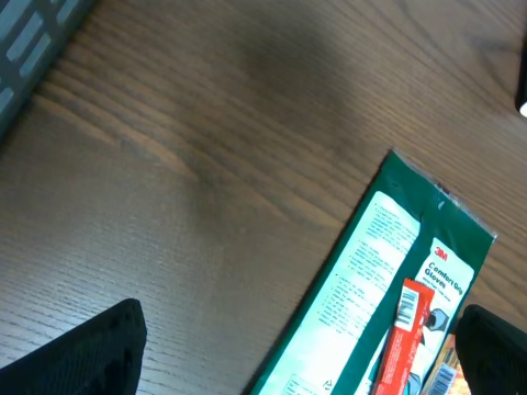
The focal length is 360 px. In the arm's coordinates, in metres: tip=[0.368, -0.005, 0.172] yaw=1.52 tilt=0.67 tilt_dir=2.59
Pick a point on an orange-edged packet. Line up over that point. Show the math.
Orange-edged packet: at (416, 294)
Going straight down, the gripper lands at: (213, 271)
Offset right in the image ≈ 0.166 m
Offset up in the image ≈ -0.021 m
Image right, in the arm's axes = (cos(yaw), sin(yaw)) = (cos(1.52), sin(1.52)) = (0.051, 0.999)
Image up, in the arm's axes = (-sin(yaw), cos(yaw)) = (-0.999, 0.051)
Move = offset right × image right + offset up × image up = 0.166 × (0.051, 0.999) + (-0.021) × (-0.999, 0.051) = (0.029, 0.165) m
New position = tip + move = (0.368, -0.005) + (0.029, 0.165) = (0.397, 0.160) m
Length of the move = √(0.029² + 0.165²) = 0.168 m
Already lined up (within 0.02 m)? 0.168 ≥ 0.02, so no
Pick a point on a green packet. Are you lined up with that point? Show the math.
Green packet: at (414, 236)
Going straight down, the gripper lands at: (213, 271)
Offset right in the image ≈ 0.168 m
Offset up in the image ≈ 0.029 m
Image right, in the arm's axes = (cos(yaw), sin(yaw)) = (cos(1.52), sin(1.52)) = (0.051, 0.999)
Image up, in the arm's axes = (-sin(yaw), cos(yaw)) = (-0.999, 0.051)
Move = offset right × image right + offset up × image up = 0.168 × (0.051, 0.999) + 0.029 × (-0.999, 0.051) = (-0.020, 0.169) m
New position = tip + move = (0.368, -0.005) + (-0.020, 0.169) = (0.348, 0.164) m
Length of the move = √((-0.020)² + 0.169²) = 0.170 m
Lined up (within 0.02 m)? 0.170 ≥ 0.02, so no
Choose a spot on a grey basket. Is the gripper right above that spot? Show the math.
Grey basket: at (9, 33)
Going straight down, the gripper lands at: (213, 271)
Offset right in the image ≈ -0.106 m
Offset up in the image ≈ 0.114 m
Image right, in the arm's axes = (cos(yaw), sin(yaw)) = (cos(1.52), sin(1.52)) = (0.051, 0.999)
Image up, in the arm's axes = (-sin(yaw), cos(yaw)) = (-0.999, 0.051)
Move = offset right × image right + offset up × image up = -0.106 × (0.051, 0.999) + 0.114 × (-0.999, 0.051) = (-0.119, -0.100) m
New position = tip + move = (0.368, -0.005) + (-0.119, -0.100) = (0.249, -0.105) m
Length of the move = √((-0.119)² + (-0.100)²) = 0.155 m
Lined up (within 0.02 m)? 0.155 ≥ 0.02, so no
